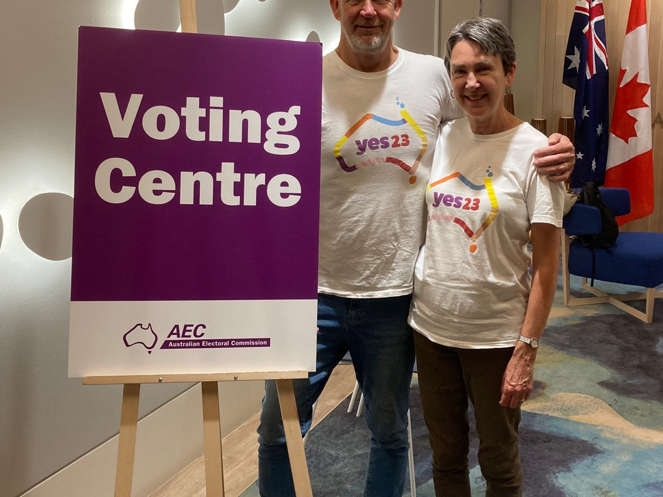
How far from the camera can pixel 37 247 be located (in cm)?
225

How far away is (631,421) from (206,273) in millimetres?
2386

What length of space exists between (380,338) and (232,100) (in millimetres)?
759

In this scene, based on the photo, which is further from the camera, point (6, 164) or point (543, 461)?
point (543, 461)

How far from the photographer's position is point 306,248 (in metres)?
1.64

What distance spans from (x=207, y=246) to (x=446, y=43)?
771mm

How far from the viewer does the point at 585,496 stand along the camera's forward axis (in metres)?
2.65

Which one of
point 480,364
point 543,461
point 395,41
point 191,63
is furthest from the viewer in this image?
point 395,41

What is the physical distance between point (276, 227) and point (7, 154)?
958 millimetres

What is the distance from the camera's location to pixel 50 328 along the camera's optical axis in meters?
2.33

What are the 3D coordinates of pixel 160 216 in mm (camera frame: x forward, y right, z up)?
(1590, -362, 69)

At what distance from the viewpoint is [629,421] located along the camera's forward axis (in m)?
3.24

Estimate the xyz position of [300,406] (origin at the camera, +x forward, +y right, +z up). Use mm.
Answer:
(2056, -84, -432)

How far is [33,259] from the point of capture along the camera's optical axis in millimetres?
2246

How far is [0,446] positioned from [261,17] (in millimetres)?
2002

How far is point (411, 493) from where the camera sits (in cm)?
265

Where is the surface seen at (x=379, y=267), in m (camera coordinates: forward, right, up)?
(1.91, 0.13, -0.05)

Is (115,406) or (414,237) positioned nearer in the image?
(414,237)

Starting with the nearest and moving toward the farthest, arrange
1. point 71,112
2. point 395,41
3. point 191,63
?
point 191,63, point 71,112, point 395,41

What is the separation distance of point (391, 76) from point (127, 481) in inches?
45.3

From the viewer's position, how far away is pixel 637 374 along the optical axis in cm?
375

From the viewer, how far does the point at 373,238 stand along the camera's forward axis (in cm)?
190

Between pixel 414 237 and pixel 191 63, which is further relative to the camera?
pixel 414 237
